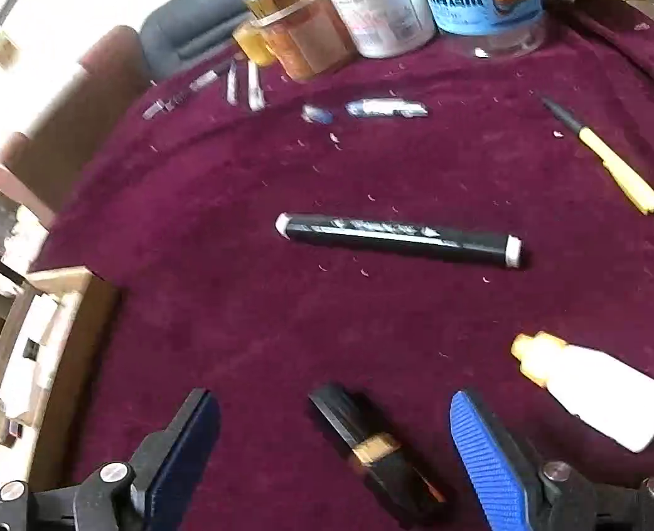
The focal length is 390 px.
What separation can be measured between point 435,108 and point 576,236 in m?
0.145

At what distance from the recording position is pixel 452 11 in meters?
0.247

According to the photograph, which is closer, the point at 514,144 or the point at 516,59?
the point at 514,144

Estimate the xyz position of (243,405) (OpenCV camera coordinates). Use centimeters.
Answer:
(-4.6, 7.6, 20.0)

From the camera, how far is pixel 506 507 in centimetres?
6.5

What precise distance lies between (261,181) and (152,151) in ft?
0.832

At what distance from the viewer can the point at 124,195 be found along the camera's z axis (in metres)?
0.433

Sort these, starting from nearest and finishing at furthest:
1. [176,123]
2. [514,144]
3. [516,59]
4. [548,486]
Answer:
1. [548,486]
2. [514,144]
3. [516,59]
4. [176,123]

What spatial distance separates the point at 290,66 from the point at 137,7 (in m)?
1.700

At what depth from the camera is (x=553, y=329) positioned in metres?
0.149

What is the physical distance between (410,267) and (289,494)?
13.1 cm

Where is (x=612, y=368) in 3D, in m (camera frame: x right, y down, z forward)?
(0.103, 0.036, 0.109)

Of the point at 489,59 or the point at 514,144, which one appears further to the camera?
the point at 489,59

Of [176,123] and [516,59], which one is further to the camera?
[176,123]

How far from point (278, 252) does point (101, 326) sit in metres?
0.186

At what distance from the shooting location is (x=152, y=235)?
1.124ft

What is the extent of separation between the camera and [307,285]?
22.4 cm

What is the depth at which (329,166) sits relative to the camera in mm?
275

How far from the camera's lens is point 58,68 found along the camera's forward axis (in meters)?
1.653

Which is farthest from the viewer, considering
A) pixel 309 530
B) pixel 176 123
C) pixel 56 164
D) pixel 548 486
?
pixel 56 164

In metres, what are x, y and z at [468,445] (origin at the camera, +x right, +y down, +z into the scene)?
(0.039, 0.049, 0.093)

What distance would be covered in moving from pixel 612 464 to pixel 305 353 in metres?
0.159

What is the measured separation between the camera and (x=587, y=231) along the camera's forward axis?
0.536 ft
